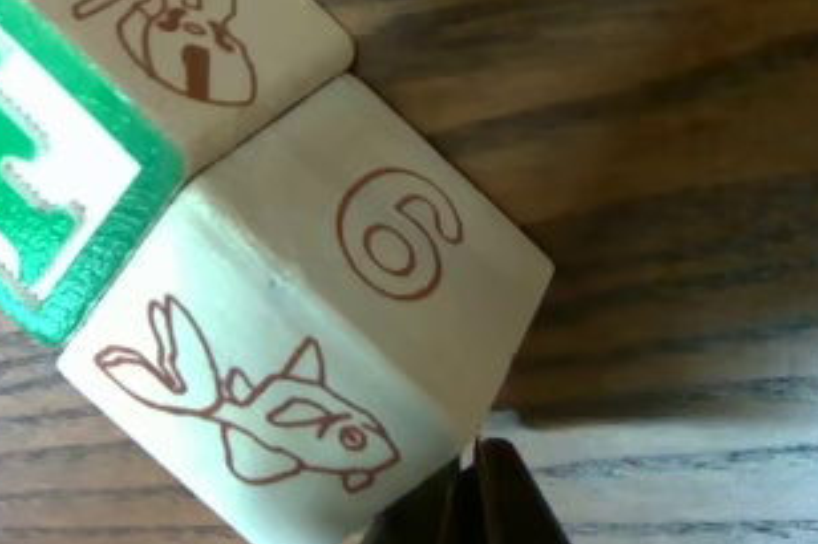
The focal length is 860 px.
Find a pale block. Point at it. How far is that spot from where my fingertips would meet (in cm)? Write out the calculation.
Where the fingertips would meet: pixel (461, 485), depth ≈ 9.5 cm
Pale block: pixel (290, 348), depth ≈ 6.7 cm
Forward = object depth − fingertip depth = 6.7 − 9.5 = -2.8 cm
Right of the fingertips ≈ -1.3 cm
Down from the fingertips ≈ -2.1 cm
Straight-line distance = √(forward² + right² + down²) = √((-2.8)² + (-1.3)² + (-2.1)²) = 3.7 cm
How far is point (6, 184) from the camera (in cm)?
6.8
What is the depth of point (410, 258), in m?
0.08
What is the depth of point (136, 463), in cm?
13.4
